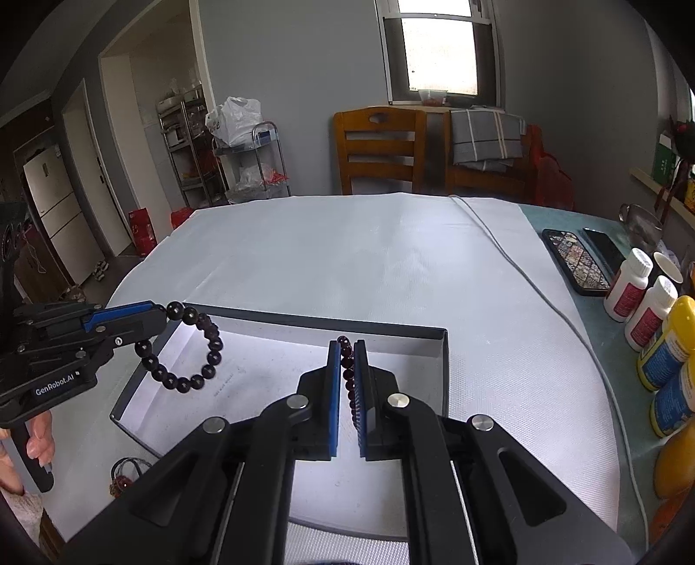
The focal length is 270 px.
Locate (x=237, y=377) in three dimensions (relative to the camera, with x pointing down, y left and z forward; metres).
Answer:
(0.092, 0.106, 0.239)

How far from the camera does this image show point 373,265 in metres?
0.353

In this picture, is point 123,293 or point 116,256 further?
point 116,256

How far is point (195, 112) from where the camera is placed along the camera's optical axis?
173.9cm

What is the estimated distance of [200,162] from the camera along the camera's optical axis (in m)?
2.001

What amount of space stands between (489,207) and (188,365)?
0.544 m

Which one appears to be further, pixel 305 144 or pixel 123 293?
pixel 305 144

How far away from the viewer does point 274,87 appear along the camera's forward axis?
38.50 inches

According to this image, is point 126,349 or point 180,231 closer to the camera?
point 126,349

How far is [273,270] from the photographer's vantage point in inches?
14.73

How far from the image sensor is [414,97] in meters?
0.983

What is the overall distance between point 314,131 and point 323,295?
3.560 ft

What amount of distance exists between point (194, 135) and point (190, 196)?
2.077ft

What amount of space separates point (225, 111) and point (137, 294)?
0.911 meters

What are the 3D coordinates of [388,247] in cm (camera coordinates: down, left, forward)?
(-5.5, -6.3, 38.0)

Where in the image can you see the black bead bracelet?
[191,348]

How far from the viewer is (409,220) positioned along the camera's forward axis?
0.434m

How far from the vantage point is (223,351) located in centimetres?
26.7
